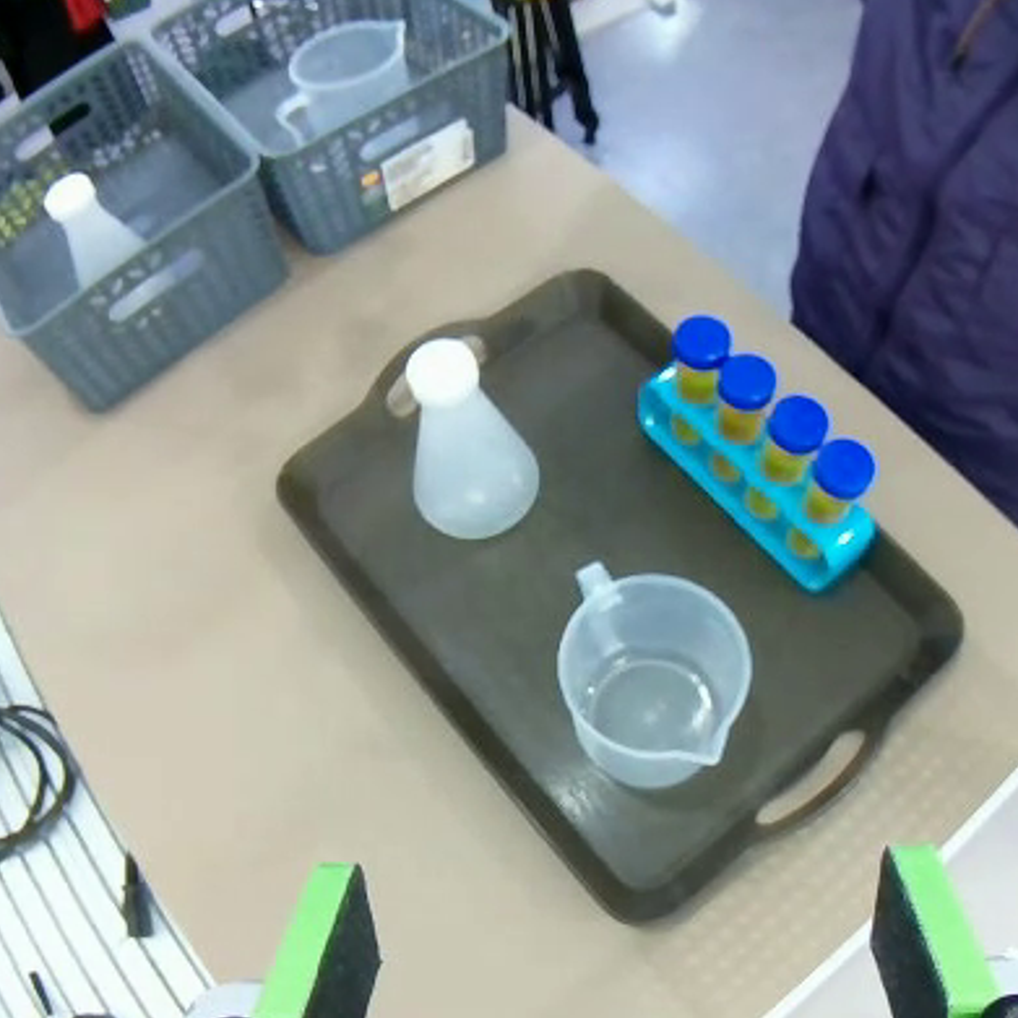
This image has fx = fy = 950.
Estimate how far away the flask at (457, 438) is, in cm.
58.3
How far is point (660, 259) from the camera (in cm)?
70.9
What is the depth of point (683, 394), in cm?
57.8
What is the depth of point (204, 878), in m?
0.543
